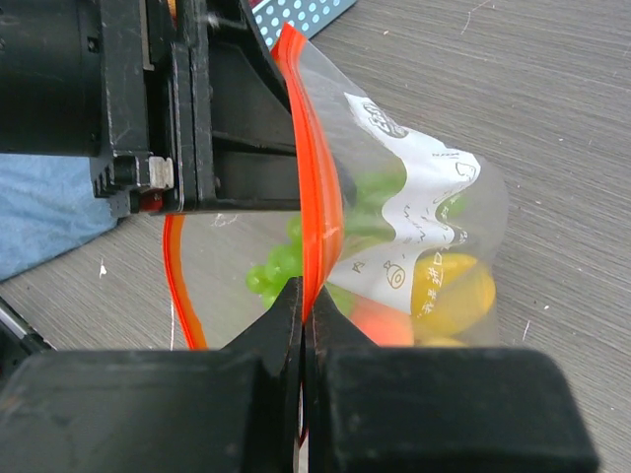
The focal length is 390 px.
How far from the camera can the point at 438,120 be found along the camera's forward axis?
38.1cm

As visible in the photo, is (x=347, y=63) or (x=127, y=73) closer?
(x=127, y=73)

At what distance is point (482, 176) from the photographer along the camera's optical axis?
350 mm

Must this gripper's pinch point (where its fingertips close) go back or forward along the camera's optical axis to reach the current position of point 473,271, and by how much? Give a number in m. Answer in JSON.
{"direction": "forward", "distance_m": 0.162}

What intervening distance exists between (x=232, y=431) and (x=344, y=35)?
48.2 cm

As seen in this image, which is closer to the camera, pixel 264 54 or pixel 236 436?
pixel 236 436

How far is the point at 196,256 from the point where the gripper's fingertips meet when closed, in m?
0.286

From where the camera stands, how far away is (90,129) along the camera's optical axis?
122 millimetres

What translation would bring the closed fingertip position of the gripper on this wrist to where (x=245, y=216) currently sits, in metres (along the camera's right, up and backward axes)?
(-0.066, 0.044, -0.259)

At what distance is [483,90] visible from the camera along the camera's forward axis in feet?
1.239

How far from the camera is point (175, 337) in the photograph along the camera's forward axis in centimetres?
39.0

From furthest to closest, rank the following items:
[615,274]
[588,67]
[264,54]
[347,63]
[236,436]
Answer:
[347,63] > [588,67] > [615,274] > [264,54] > [236,436]

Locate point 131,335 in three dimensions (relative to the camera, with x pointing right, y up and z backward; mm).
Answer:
(-187, -99, -404)

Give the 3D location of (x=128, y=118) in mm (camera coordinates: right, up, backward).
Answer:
(-52, 35, -110)

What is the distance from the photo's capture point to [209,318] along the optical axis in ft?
1.266

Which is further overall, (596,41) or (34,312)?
(34,312)

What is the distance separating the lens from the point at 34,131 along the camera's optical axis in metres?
0.116

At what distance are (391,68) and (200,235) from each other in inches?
10.70

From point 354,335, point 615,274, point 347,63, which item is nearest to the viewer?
point 354,335

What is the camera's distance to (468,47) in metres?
0.395

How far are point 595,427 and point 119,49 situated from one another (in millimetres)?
367

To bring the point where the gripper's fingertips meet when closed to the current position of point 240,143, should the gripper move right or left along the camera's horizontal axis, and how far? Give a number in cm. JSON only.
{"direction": "left", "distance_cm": 2.1}

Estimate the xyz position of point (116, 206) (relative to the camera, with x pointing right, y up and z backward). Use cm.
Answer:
(-7.2, 1.3, -14.3)

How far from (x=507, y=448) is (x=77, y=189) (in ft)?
1.603

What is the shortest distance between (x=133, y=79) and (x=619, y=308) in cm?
35.9

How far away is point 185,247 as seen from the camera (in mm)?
416

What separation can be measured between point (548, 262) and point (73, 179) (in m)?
0.487
